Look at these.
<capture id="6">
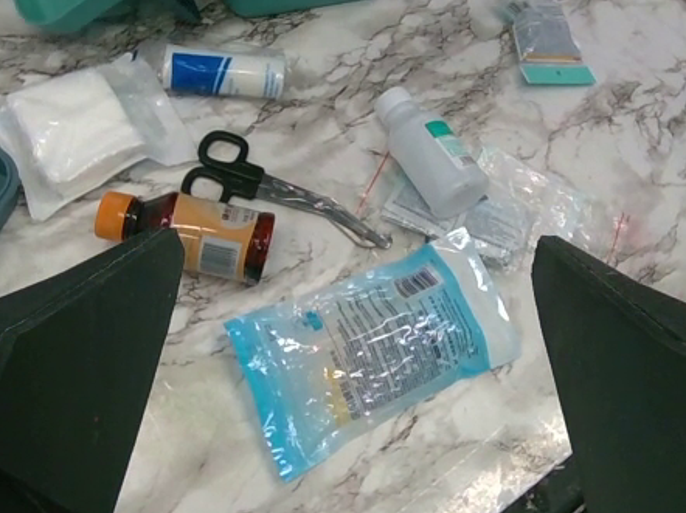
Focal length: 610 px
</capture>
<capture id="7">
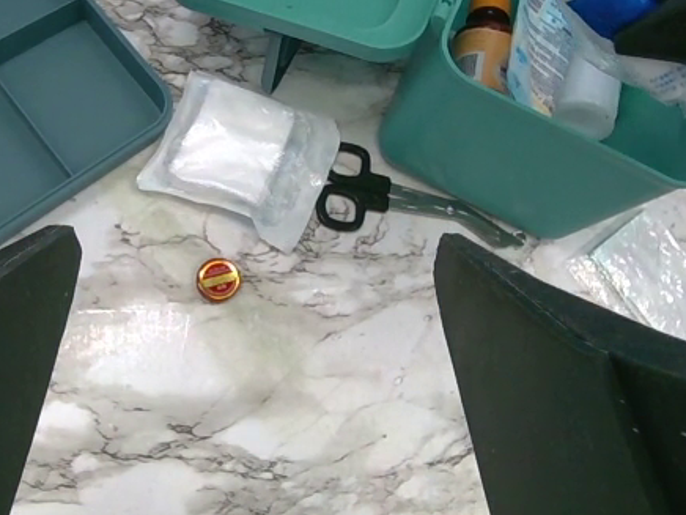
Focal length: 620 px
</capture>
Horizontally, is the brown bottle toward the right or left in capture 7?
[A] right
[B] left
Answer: A
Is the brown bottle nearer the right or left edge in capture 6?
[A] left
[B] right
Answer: A
